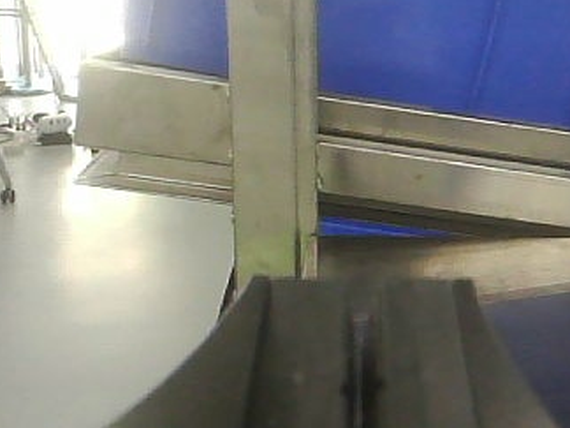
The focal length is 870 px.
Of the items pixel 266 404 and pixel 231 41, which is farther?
pixel 231 41

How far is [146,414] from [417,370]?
2.7cm

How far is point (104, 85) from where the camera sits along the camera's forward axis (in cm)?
66.4

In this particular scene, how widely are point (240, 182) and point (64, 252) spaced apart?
196.4cm

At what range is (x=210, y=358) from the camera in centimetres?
9.5

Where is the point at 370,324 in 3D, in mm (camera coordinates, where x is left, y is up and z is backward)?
(-10, -12, -99)

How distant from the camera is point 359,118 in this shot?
671 millimetres

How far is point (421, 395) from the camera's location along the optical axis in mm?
86

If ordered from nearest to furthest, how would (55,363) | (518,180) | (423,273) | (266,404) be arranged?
1. (266,404)
2. (423,273)
3. (518,180)
4. (55,363)

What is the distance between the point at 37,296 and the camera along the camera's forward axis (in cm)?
222.8

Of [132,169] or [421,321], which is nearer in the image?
[421,321]

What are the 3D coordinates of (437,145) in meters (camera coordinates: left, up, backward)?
(-0.121, 0.054, -0.682)

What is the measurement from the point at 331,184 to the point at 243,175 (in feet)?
0.216

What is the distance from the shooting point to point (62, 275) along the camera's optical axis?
2.348 meters

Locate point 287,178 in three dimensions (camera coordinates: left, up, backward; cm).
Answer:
(-0.2, 2.5, -63.1)

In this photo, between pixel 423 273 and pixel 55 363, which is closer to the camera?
pixel 423 273

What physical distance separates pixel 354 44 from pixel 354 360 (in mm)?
651

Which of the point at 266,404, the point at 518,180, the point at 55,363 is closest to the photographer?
the point at 266,404

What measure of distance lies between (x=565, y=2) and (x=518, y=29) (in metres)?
0.046

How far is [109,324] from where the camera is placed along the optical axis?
2073mm

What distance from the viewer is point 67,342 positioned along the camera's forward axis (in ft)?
6.552

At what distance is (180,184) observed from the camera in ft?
2.246

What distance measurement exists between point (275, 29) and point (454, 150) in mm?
182
